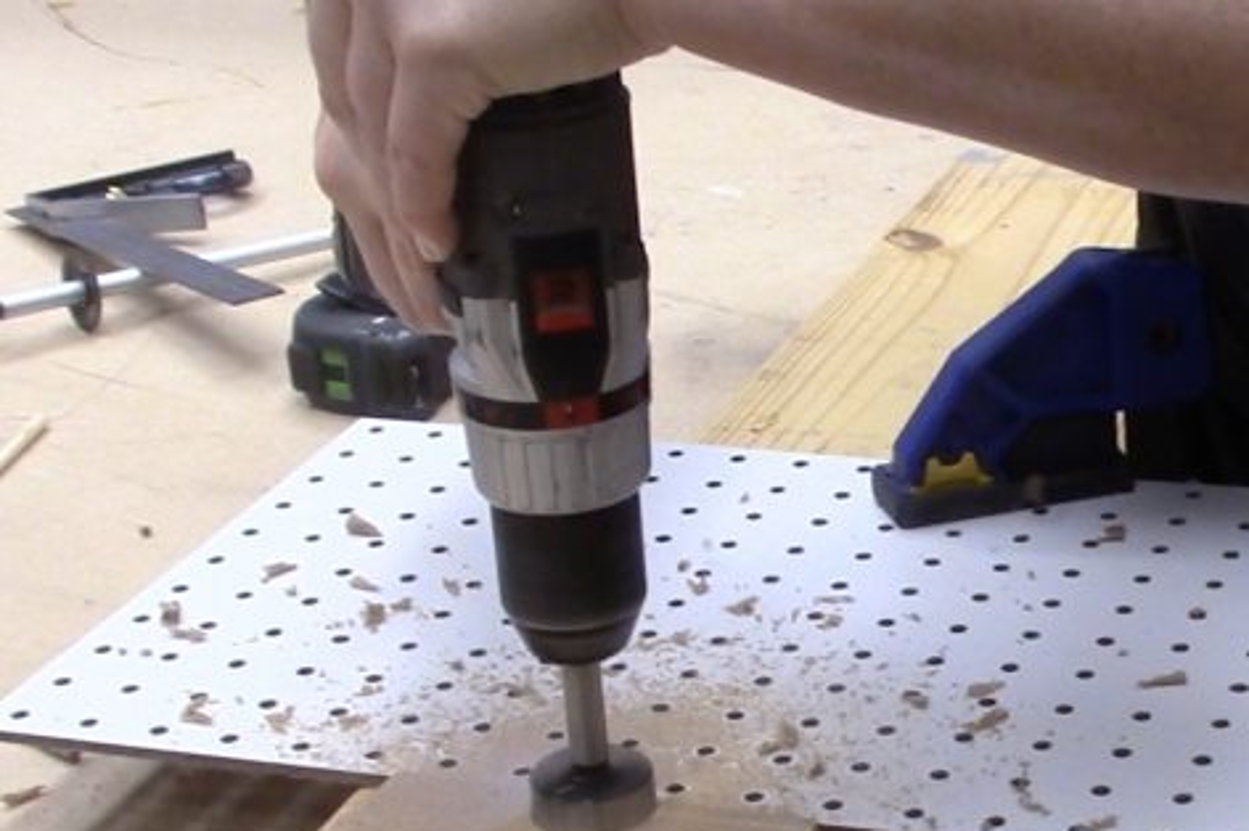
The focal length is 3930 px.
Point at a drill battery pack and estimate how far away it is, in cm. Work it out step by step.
Position in the image: (366, 358)
Edges: (295, 324), (451, 395)
Span in the image = √((451 - 295)² + (395 - 324)²) = 171 px
Physical span ≈ 7.2 cm
Depth = focal length × physical span / span in the image = 3930 × 7.2 / 171 = 165.5 cm
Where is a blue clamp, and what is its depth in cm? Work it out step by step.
Position in the image: (1051, 390)
Edges: (890, 514), (1197, 279)
Span in the image = √((1197 - 890)² + (514 - 279)²) = 387 px
Physical span ≈ 13.8 cm
Depth = focal length × physical span / span in the image = 3930 × 13.8 / 387 = 140.1 cm
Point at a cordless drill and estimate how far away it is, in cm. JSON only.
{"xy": [562, 408], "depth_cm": 110.0}
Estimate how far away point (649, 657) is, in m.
1.302
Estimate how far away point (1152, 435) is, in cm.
145.8
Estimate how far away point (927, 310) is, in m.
1.654
